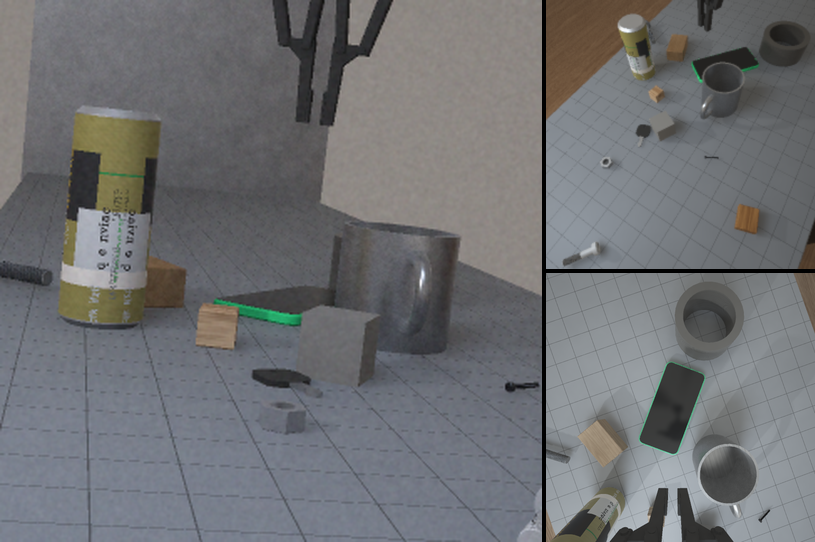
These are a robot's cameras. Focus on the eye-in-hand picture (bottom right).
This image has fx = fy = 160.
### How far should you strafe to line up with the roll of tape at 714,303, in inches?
With respect to the gripper tips, the lateral displacement of the roll of tape at 714,303 is 2.6 inches right.

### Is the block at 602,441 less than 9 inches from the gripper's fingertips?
yes

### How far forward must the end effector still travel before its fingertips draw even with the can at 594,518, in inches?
The approach-axis offset between the TCP and the can at 594,518 is 2.4 inches.

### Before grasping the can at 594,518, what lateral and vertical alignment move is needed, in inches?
In the plane normal to the approach direction, the tool must move to align with the can at 594,518 by 3.8 inches left and 2.5 inches down.

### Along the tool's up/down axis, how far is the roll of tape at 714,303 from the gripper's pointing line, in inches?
To bring the jaws onto the roll of tape at 714,303 vertically in the wrist view, the gripper should travel 9.4 inches up.

